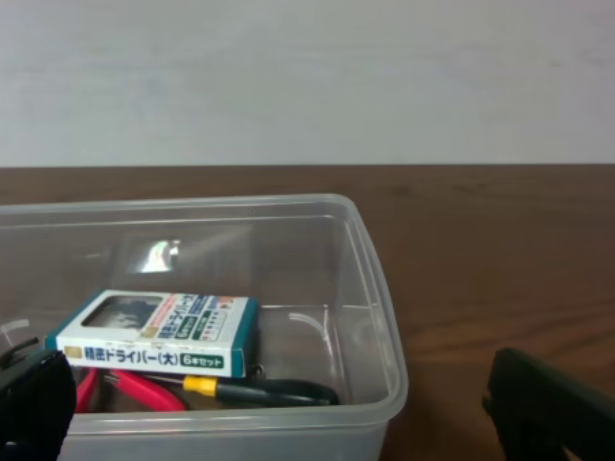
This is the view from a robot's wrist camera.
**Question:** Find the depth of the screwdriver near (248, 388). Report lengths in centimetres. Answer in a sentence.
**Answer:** The screwdriver near (248, 388) lies at roughly 27.9cm from the camera.

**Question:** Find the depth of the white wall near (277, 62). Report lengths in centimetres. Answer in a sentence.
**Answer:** The white wall near (277, 62) lies at roughly 55.1cm from the camera.

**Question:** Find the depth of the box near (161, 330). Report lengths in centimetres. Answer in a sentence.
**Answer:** The box near (161, 330) lies at roughly 29.0cm from the camera.

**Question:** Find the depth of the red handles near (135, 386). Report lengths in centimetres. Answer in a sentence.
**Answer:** The red handles near (135, 386) lies at roughly 27.5cm from the camera.

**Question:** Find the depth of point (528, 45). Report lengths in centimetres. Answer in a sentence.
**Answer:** Point (528, 45) lies at roughly 54.1cm from the camera.

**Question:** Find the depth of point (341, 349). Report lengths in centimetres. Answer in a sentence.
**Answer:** Point (341, 349) lies at roughly 32.4cm from the camera.

